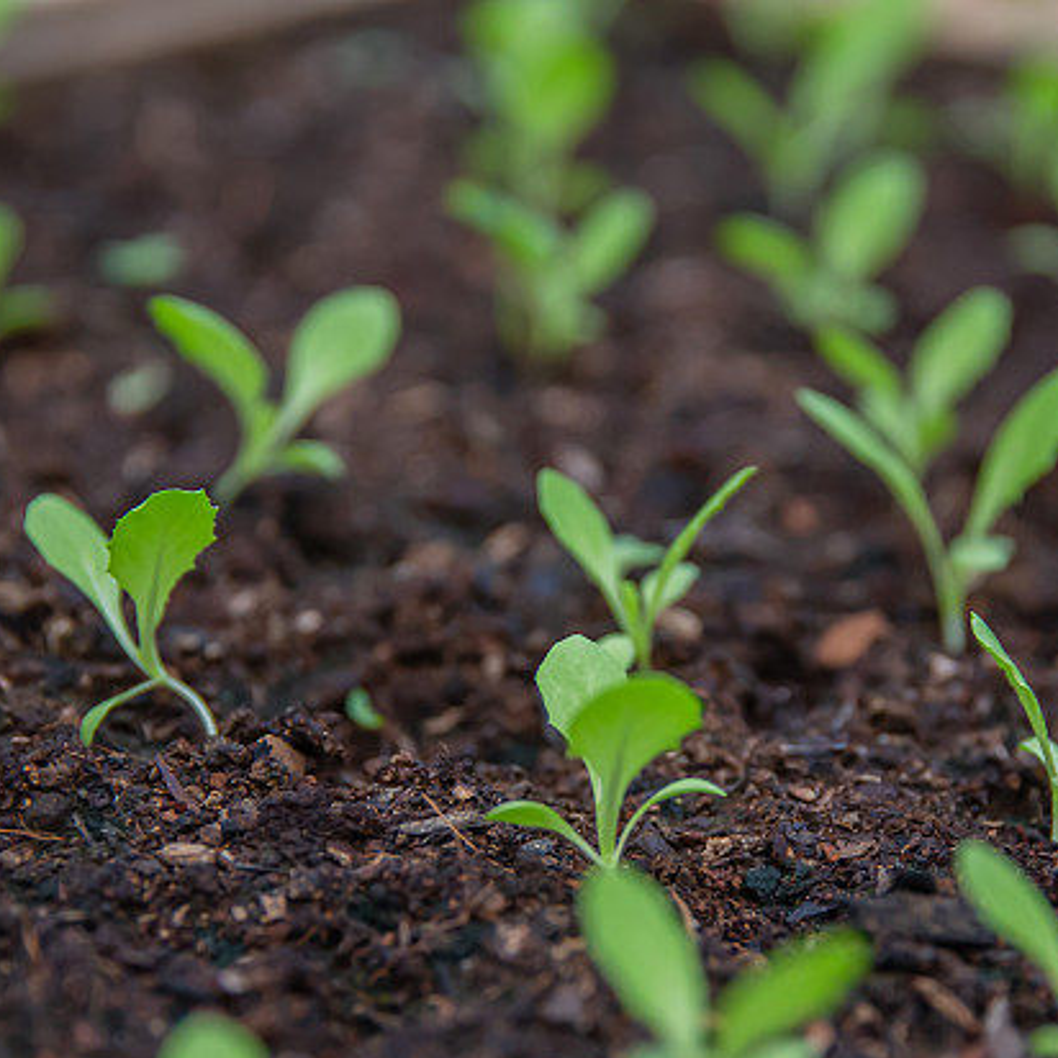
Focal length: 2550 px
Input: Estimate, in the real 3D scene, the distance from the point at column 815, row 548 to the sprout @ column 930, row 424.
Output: roughly 33mm
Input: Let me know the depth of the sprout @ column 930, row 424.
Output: About 403mm.
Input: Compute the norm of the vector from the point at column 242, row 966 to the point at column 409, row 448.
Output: I get 143mm.
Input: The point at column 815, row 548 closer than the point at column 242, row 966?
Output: no
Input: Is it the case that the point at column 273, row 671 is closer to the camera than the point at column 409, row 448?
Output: yes
